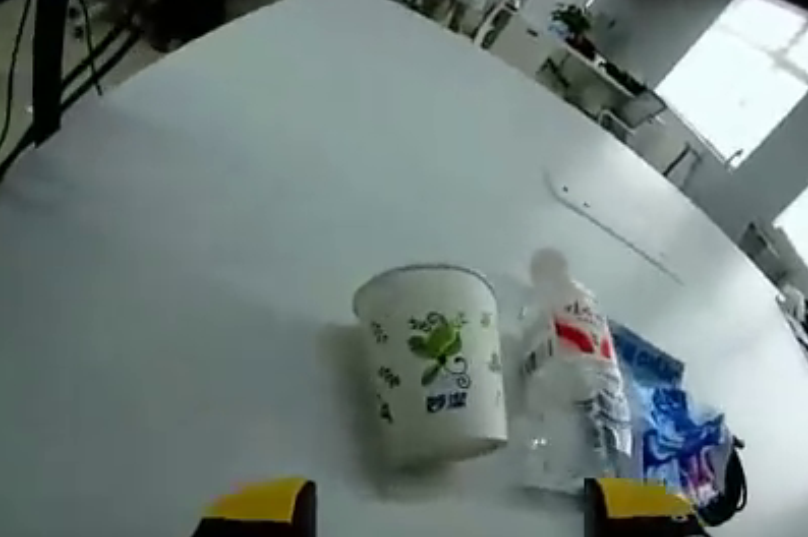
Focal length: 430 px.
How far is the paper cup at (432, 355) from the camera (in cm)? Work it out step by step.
Actual size ≈ 8.7 cm
Endpoints: (419, 264), (447, 460)
Size in pixels = √((447 - 419)² + (460 - 264)²) = 198 px
Depth = focal length × actual size / size in pixels = 430 × 8.7 / 198 = 18.9 cm
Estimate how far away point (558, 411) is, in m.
0.24
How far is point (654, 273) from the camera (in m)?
0.54
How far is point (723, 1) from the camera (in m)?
3.13
